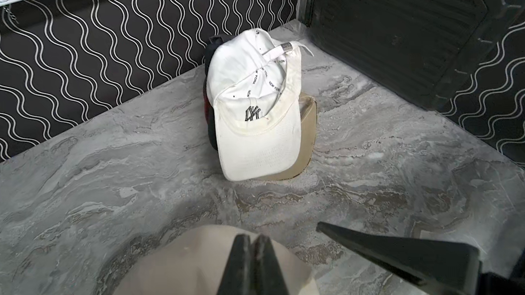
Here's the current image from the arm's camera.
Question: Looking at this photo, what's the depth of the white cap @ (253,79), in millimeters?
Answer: 407 mm

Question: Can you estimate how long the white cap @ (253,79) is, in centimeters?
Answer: 25.5 cm

